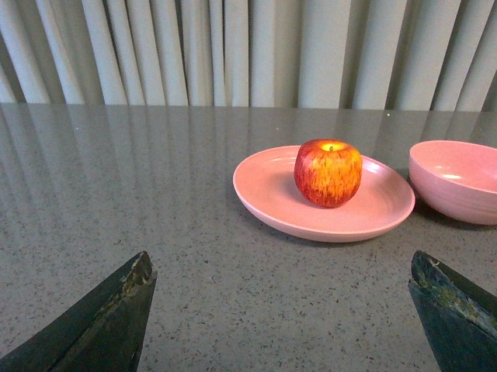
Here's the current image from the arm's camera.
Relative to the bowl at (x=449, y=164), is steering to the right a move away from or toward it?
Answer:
Toward
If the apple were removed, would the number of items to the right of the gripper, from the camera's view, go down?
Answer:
Yes
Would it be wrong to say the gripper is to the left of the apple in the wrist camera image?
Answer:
No
